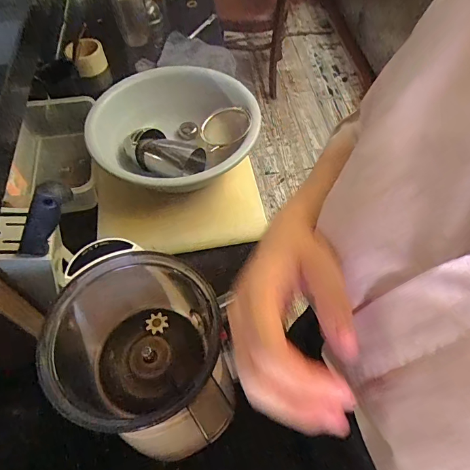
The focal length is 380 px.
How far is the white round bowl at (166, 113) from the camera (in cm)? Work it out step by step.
Endpoints: (84, 126), (261, 126)
Physical span ≈ 33.6 cm
Apparent span = 261 - 84 = 177 px
Distance from the camera = focal length · physical span / apparent span = 380 · 33.6 / 177 = 72.1 cm
